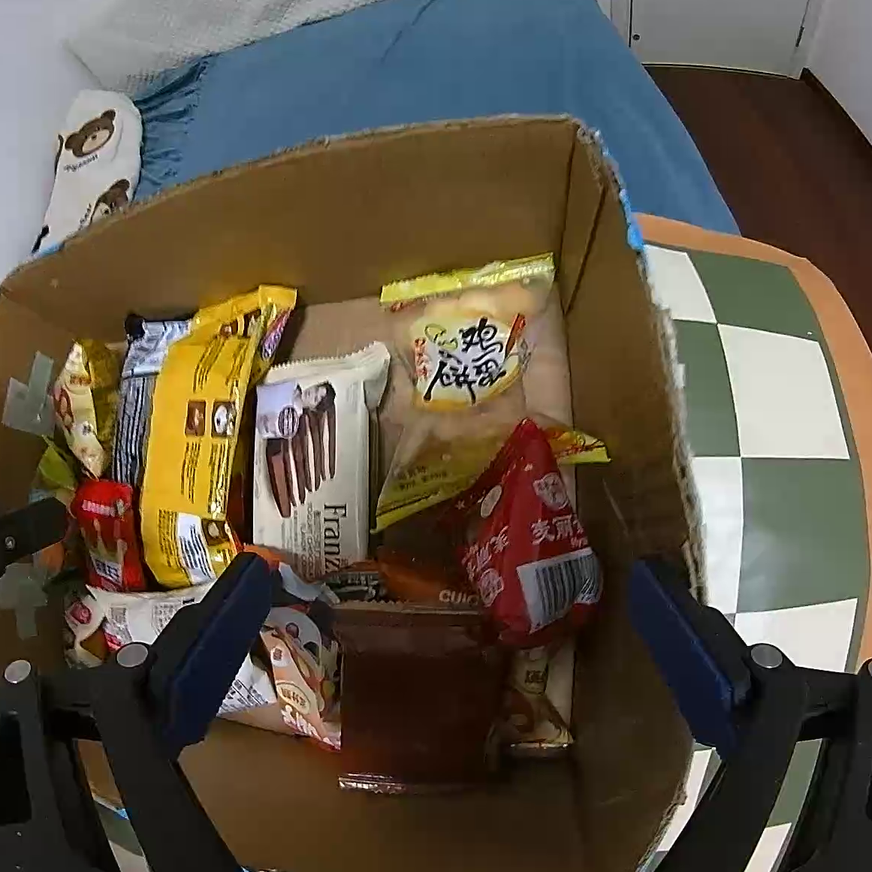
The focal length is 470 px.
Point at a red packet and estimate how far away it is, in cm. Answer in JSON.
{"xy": [519, 536], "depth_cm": 12.6}
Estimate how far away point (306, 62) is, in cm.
82.2
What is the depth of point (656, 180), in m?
0.563
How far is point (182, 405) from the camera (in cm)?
19.7
